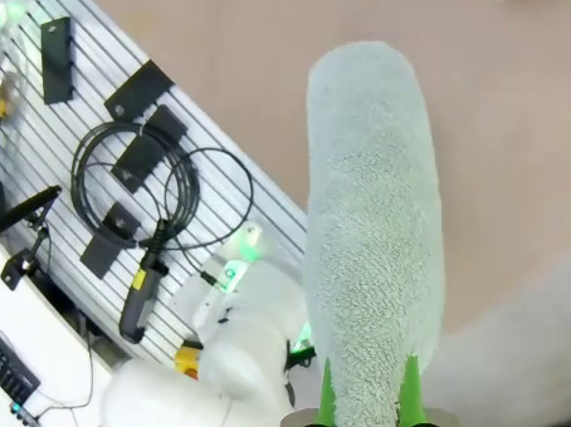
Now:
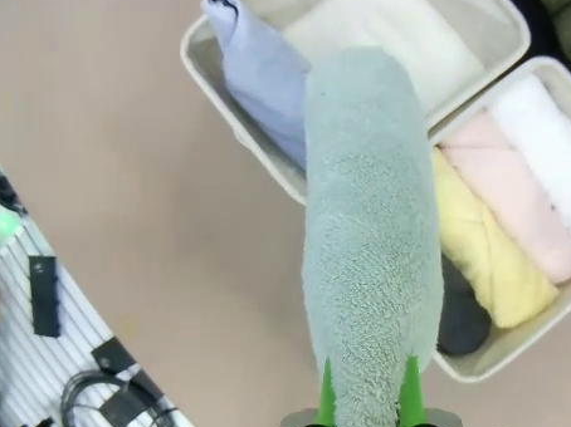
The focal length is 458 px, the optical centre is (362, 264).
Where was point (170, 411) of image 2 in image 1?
[192, 154]
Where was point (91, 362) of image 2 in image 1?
[103, 116]
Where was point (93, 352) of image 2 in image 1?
[106, 103]
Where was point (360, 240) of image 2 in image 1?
moved
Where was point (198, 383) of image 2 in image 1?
[217, 66]
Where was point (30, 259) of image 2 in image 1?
[42, 28]
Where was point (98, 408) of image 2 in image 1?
[111, 171]
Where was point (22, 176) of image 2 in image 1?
out of view
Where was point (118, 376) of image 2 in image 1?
[134, 121]
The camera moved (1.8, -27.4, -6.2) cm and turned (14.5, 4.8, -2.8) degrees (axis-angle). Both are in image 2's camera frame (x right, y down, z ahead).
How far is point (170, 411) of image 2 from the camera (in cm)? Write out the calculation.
In image 1: (192, 154)
Lens distortion: too large to triangulate
Depth by eye ≈ 72.8 cm
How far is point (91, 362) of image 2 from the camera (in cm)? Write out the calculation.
In image 1: (103, 116)
Lens distortion: too large to triangulate
Depth by eye ≈ 71.4 cm
